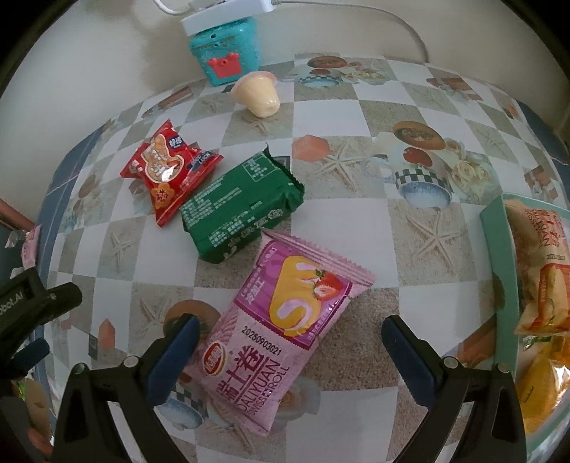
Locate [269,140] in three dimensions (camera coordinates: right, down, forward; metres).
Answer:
(-0.017, -0.095, 0.171)

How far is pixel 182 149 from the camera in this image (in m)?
0.159

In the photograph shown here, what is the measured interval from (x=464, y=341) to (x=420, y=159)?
142 mm

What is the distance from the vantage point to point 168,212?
6.08 inches

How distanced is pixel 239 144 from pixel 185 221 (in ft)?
0.302

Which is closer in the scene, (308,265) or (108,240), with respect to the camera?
(308,265)

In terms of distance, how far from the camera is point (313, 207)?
0.144 metres

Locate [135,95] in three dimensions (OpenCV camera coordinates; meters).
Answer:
(-0.292, -0.296, 0.257)

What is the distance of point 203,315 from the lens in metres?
0.132

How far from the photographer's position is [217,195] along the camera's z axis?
129mm

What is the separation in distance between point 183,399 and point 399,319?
5.84 inches

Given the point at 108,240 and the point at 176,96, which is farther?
the point at 176,96

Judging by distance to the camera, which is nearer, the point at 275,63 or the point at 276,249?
the point at 276,249

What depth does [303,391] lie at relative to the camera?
0.357ft

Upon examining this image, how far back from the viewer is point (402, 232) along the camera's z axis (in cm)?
13.0

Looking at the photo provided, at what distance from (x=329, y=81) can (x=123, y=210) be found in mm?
269

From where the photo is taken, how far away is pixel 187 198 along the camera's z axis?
0.160m
